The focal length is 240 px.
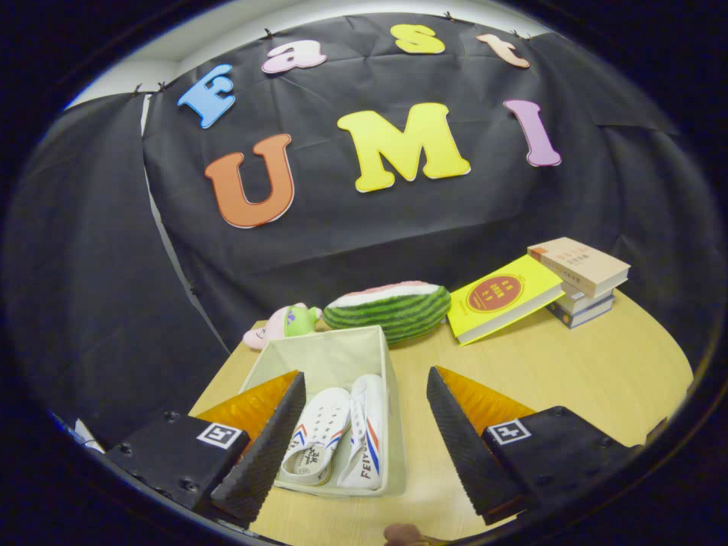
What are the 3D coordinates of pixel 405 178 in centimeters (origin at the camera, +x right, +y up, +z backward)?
(12.3, 32.1, -66.8)

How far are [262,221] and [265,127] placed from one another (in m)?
0.381

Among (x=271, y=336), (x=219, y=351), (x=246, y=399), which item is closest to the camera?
(x=246, y=399)

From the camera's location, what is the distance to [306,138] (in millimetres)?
631

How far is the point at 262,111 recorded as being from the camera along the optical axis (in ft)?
1.926

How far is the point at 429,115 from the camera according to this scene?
1.908 feet

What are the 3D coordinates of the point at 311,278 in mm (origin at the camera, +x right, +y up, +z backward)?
(-173, -21, -790)

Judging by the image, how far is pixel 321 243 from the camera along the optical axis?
0.747m

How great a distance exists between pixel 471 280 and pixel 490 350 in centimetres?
37.1

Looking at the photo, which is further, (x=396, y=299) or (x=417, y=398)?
(x=396, y=299)

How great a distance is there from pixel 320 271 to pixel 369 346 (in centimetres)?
47.9

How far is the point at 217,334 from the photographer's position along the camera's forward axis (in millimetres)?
912

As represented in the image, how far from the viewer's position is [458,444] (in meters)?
0.070

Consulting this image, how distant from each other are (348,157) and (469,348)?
0.669 metres

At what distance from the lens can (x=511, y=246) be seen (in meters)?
0.717

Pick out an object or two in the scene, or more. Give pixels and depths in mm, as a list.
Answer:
- bench [552, 371]: 313 mm
- watermelon slice toy [393, 307]: 486 mm
- storage box [332, 356]: 354 mm
- yellow book [503, 299]: 482 mm

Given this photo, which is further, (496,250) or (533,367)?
(496,250)

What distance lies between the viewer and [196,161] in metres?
0.657
